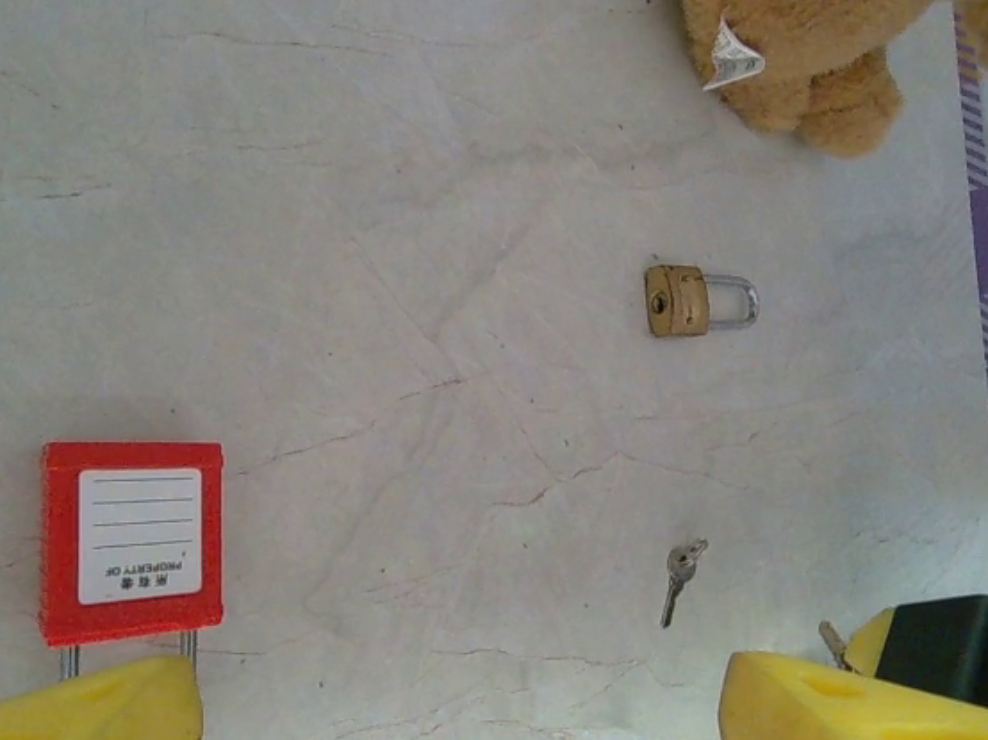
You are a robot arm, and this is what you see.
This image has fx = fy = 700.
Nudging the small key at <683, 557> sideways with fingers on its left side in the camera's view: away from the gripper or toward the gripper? away from the gripper
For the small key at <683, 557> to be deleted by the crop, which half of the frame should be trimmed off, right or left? right
